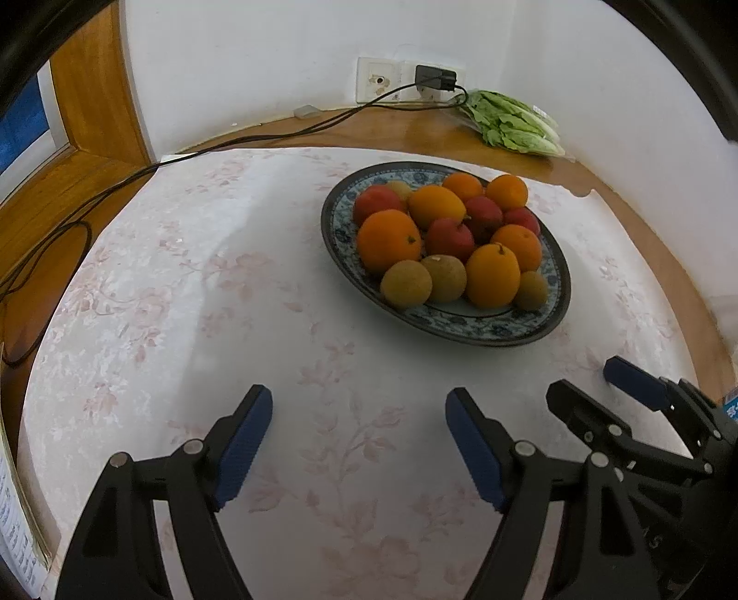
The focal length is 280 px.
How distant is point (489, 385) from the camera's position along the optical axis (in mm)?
131

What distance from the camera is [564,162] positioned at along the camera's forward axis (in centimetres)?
37.5

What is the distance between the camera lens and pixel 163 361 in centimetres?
12.4

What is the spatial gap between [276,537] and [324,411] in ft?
0.206

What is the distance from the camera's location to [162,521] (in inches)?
3.15

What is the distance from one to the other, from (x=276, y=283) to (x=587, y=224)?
33.7cm

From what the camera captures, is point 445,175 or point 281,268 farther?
point 445,175

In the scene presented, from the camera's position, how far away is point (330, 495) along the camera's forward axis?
0.100 meters

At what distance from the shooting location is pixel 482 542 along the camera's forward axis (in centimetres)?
8.8

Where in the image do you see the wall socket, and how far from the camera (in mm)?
(410, 94), 400 mm

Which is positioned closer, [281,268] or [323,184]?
[281,268]

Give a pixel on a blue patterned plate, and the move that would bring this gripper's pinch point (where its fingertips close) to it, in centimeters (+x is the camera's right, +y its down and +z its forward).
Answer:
[480,329], offset (6.5, -2.7, 0.7)

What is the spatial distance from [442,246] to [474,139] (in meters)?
0.327

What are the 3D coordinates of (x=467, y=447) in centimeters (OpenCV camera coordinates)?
(3.9, 4.6, 8.7)

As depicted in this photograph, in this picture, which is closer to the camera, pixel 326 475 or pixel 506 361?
pixel 326 475

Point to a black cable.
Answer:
[137, 175]

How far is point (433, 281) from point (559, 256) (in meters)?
0.120

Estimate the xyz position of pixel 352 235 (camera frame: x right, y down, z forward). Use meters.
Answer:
(-0.003, -0.049, 0.171)

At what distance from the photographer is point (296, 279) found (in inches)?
6.28

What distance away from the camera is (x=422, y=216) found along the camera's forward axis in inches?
6.52
